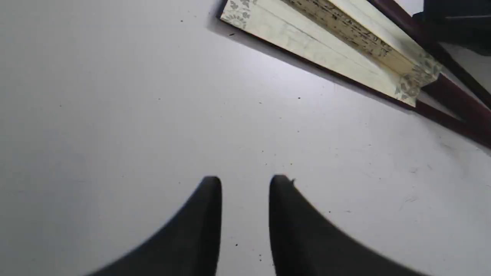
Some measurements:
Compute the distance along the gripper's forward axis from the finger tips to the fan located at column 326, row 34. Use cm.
22.1

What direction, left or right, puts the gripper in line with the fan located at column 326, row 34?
right

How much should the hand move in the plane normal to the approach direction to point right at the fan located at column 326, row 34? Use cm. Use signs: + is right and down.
7.9, -3.2

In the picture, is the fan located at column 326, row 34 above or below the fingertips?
above

